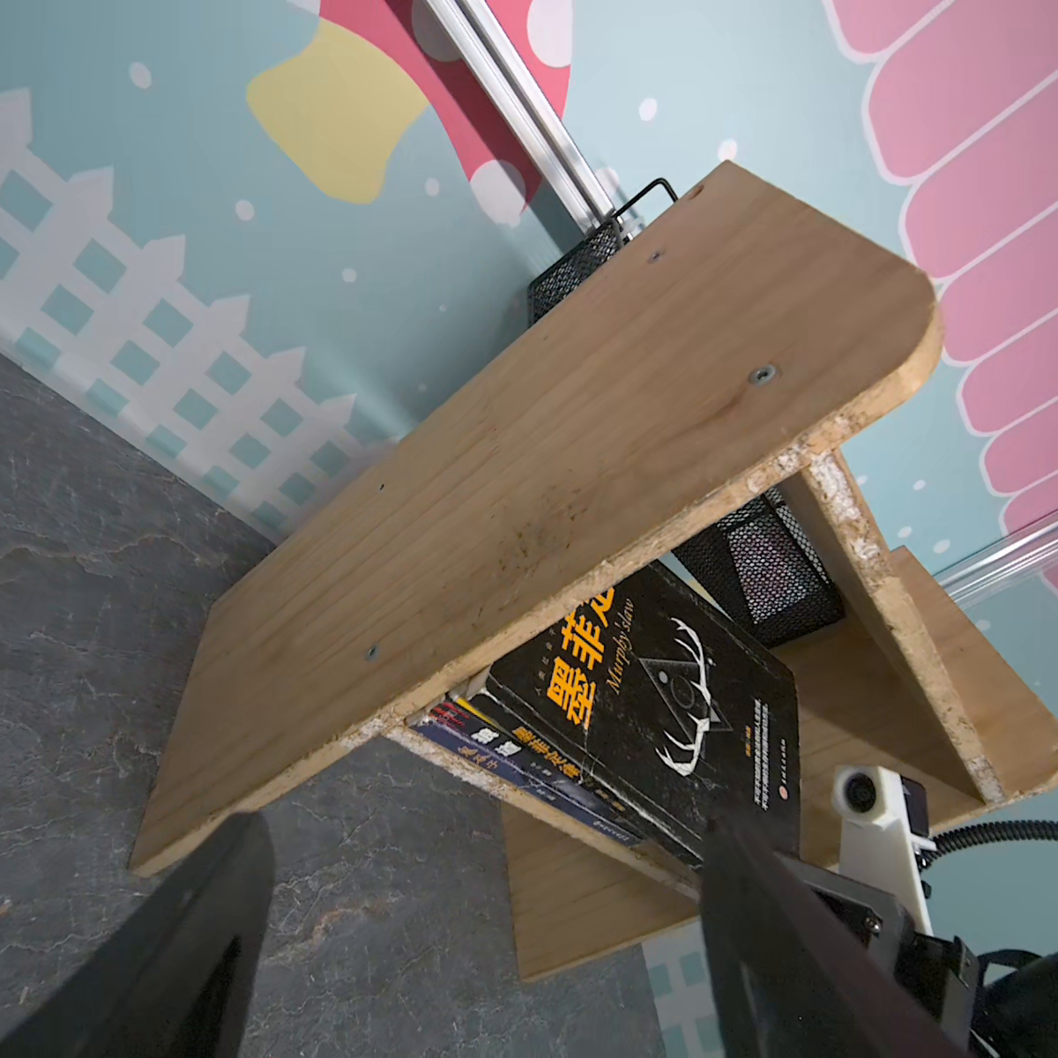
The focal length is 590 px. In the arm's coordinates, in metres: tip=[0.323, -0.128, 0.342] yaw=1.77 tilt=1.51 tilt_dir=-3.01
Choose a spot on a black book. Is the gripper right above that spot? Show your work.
Black book: pixel (660, 707)
Going straight down, the gripper lands: left of the image
Error right in the image ≈ 0.196 m
Error up in the image ≈ 0.173 m
Image right, in the arm's axes = (cos(yaw), sin(yaw)) = (cos(1.77), sin(1.77)) = (-0.198, 0.980)
Image up, in the arm's axes = (-sin(yaw), cos(yaw)) = (-0.980, -0.198)
Move = error right * image right + error up * image up = 0.196 * (-0.198, 0.980) + 0.173 * (-0.980, -0.198) = (-0.208, 0.158) m
New position = tip + move = (0.323, -0.128) + (-0.208, 0.158) = (0.115, 0.030) m
Distance to move = sqrt((-0.208)^2 + 0.158^2) = 0.261 m
Lined up (within 0.02 m)? 0.261 >= 0.02, so no
